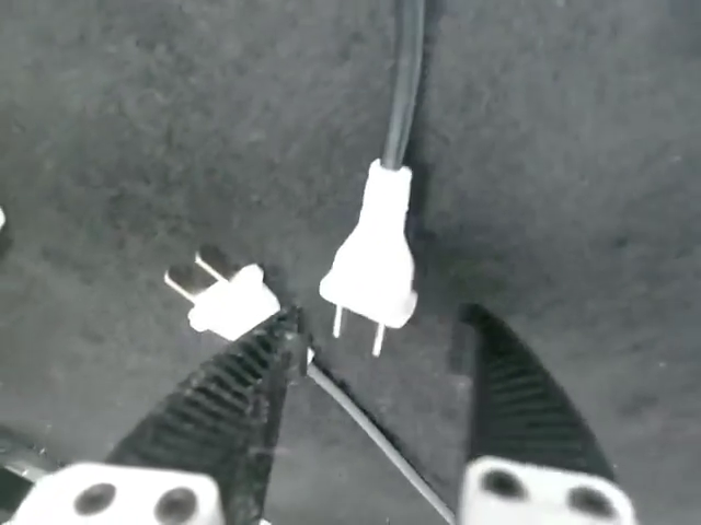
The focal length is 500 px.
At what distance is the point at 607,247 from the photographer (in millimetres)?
122

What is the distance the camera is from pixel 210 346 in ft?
0.567

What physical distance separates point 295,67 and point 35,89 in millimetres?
64

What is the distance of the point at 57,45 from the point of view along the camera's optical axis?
0.109 metres

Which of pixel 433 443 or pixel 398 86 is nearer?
pixel 398 86

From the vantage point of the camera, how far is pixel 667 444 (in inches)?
6.67

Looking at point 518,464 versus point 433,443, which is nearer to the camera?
point 518,464

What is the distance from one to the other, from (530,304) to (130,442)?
10.4cm

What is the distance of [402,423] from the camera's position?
0.186 metres

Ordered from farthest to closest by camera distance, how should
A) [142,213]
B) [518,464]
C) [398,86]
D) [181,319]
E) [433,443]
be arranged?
[433,443] → [181,319] → [142,213] → [398,86] → [518,464]

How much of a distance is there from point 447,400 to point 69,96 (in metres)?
0.144

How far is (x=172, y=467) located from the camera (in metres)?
0.082

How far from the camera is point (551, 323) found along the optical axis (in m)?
0.141

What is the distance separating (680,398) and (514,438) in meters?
0.101

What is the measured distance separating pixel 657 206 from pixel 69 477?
0.416ft

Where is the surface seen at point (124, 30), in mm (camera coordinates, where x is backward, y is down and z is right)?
(-104, -47, -46)

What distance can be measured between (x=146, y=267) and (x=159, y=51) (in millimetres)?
68

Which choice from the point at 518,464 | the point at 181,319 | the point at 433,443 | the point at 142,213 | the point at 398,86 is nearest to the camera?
the point at 518,464

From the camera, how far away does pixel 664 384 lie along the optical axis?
0.150 m

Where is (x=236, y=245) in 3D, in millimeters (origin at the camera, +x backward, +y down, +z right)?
(-140, -3, -30)

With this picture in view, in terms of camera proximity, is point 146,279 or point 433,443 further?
point 433,443

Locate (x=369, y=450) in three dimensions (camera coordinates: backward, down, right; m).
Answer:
(-0.202, 0.079, 0.010)

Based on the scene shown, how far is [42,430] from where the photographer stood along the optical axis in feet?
0.772
